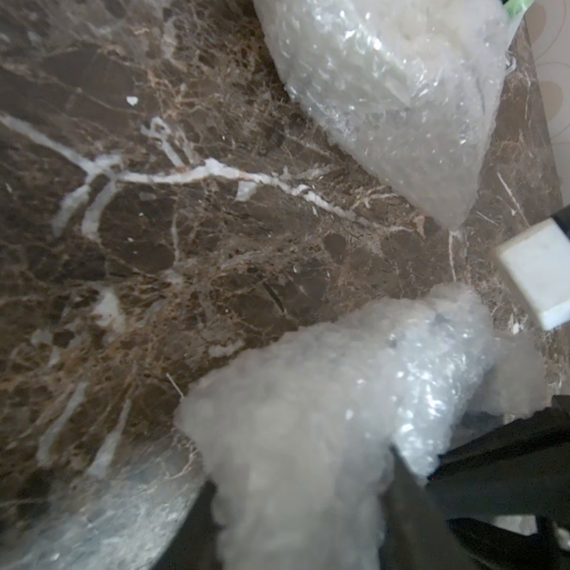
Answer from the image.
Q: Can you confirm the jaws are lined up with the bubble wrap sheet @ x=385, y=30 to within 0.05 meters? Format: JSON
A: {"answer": false}
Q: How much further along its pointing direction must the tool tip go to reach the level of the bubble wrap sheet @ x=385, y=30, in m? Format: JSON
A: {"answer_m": 0.093}
